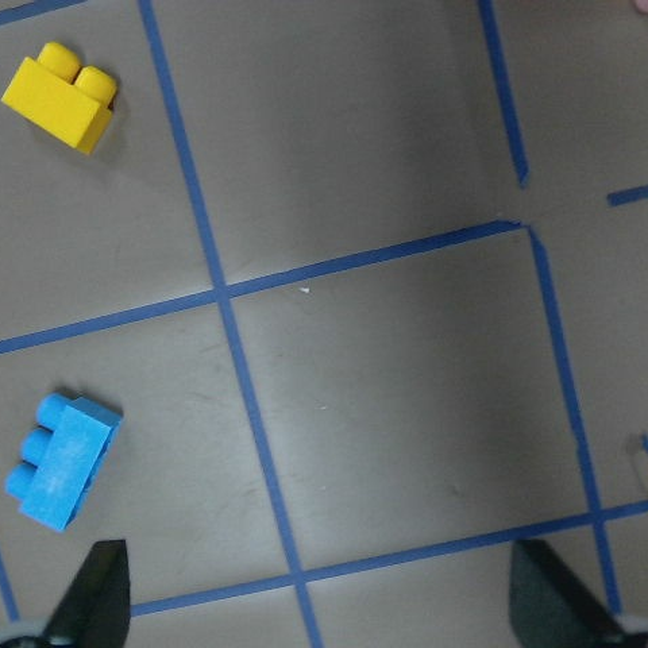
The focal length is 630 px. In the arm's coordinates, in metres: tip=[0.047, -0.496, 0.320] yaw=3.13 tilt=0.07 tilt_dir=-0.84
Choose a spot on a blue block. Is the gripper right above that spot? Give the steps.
Blue block: at (62, 452)
Spot straight below the gripper: (313, 373)
Gap right in the image ≈ -0.189 m
Gap up in the image ≈ -0.054 m
Image right, in the arm's axes = (cos(yaw), sin(yaw)) = (cos(3.13), sin(3.13)) = (-1.000, 0.012)
Image up, in the arm's axes = (-sin(yaw), cos(yaw)) = (-0.012, -1.000)
Move = gap right * image right + gap up * image up = -0.189 * (-1.000, 0.012) + (-0.054) * (-0.012, -1.000) = (0.190, 0.052) m
New position = tip + move = (0.047, -0.496) + (0.190, 0.052) = (0.237, -0.444) m
Distance to move = sqrt(0.190^2 + 0.052^2) = 0.197 m
Lined up (within 0.02 m)? 0.197 >= 0.02, so no
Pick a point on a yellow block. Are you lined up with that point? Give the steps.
Yellow block: at (72, 111)
Spot straight below the gripper: (313, 373)
Gap right in the image ≈ -0.168 m
Gap up in the image ≈ 0.194 m
Image right, in the arm's axes = (cos(yaw), sin(yaw)) = (cos(3.13), sin(3.13)) = (-1.000, 0.012)
Image up, in the arm's axes = (-sin(yaw), cos(yaw)) = (-0.012, -1.000)
Move = gap right * image right + gap up * image up = -0.168 * (-1.000, 0.012) + 0.194 * (-0.012, -1.000) = (0.166, -0.196) m
New position = tip + move = (0.047, -0.496) + (0.166, -0.196) = (0.213, -0.692) m
Distance to move = sqrt(0.166^2 + (-0.196)^2) = 0.257 m
Lined up (within 0.02 m)? 0.257 >= 0.02, so no
